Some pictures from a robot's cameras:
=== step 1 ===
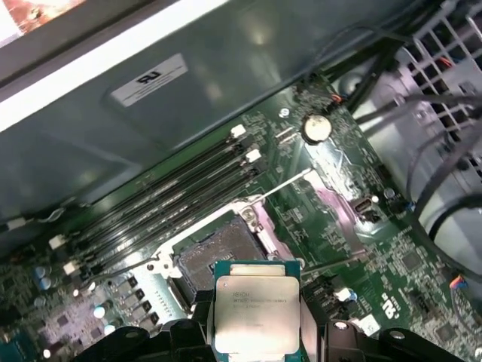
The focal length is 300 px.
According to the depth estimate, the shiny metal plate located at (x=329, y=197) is 225 millimetres from the camera.
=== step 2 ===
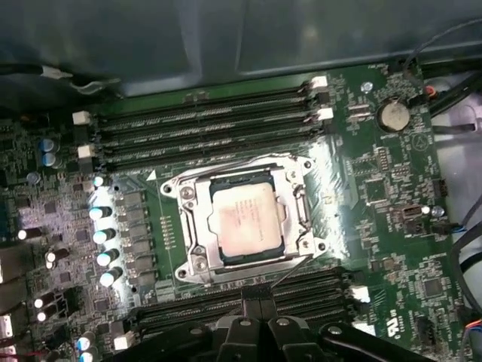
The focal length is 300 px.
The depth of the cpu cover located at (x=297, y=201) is 196 millimetres.
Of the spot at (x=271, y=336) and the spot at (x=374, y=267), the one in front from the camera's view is the spot at (x=271, y=336).
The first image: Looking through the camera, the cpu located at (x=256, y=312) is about 149 millimetres away.
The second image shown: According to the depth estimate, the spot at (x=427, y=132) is 211 millimetres from the camera.
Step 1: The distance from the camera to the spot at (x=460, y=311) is 223 millimetres.
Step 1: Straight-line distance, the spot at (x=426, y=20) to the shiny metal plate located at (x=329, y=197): 139 millimetres.
